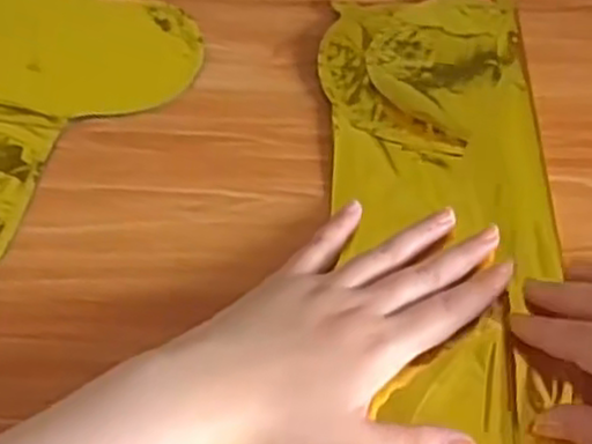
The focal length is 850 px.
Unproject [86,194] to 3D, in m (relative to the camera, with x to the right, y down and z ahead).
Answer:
(-0.111, -0.015, 0.478)

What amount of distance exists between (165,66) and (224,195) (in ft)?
0.333

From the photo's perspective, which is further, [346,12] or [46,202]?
[346,12]

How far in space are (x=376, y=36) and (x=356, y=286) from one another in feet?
0.614

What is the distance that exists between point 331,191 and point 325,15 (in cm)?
13.9

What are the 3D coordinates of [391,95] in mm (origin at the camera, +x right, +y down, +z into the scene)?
(57, -75, 503)

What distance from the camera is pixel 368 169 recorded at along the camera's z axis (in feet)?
1.542

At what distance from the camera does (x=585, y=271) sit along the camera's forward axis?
41.0 centimetres

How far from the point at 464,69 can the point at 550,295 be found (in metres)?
0.166

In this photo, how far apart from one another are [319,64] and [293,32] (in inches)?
1.63

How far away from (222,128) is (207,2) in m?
0.103

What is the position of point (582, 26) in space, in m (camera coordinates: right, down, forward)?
(0.181, -0.125, 0.521)

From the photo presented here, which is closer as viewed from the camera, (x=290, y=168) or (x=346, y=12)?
(x=290, y=168)

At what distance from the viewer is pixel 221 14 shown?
55.0 centimetres

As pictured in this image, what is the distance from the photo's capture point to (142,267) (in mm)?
450

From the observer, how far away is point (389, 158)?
18.61 inches

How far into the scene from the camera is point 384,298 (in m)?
0.404

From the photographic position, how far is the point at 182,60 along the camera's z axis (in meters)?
0.527

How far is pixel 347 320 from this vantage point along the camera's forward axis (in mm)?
393

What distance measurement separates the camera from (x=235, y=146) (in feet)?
1.608
